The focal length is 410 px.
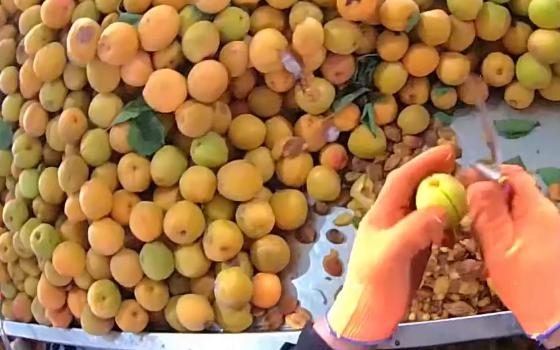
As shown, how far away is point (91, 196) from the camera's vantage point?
1.469ft

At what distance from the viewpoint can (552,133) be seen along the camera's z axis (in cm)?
44.9

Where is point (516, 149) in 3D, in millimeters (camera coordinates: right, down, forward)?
(296, -36, 455)

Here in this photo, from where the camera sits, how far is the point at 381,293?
0.959 ft

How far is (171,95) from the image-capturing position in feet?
1.440

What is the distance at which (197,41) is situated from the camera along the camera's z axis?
1.451 ft

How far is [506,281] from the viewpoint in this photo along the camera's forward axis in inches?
10.15

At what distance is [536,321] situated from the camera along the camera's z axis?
9.90 inches

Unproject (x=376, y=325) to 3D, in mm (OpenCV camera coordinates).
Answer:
(72, 119, 301)

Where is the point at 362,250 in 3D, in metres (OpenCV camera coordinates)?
(0.062, 0.056, 0.299)

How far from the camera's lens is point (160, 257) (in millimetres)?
465

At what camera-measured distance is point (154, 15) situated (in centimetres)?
42.9
